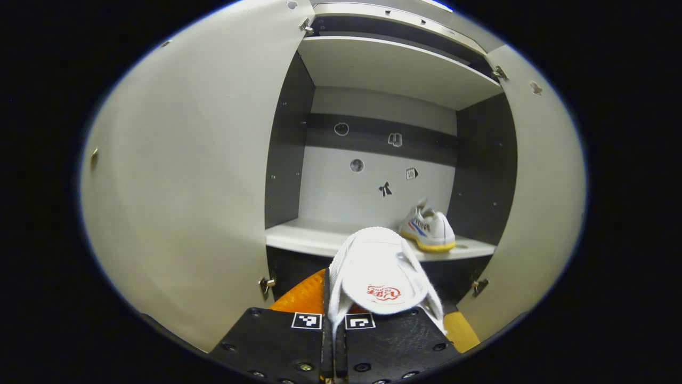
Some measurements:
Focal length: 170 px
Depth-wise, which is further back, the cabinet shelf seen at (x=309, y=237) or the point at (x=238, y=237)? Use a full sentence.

Depth comparison of the cabinet shelf seen at (x=309, y=237) and the point at (x=238, y=237): the farther is the cabinet shelf seen at (x=309, y=237).

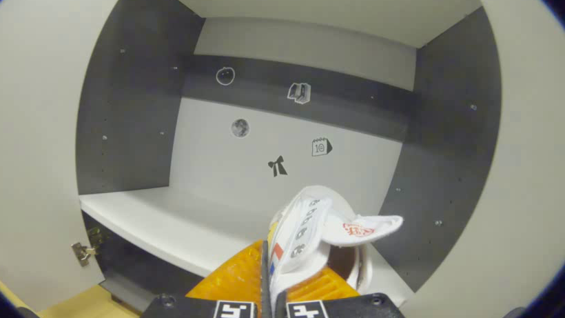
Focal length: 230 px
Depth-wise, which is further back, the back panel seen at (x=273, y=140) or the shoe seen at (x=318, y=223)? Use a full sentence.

Depth comparison of the back panel seen at (x=273, y=140) and the shoe seen at (x=318, y=223): the farther is the back panel.

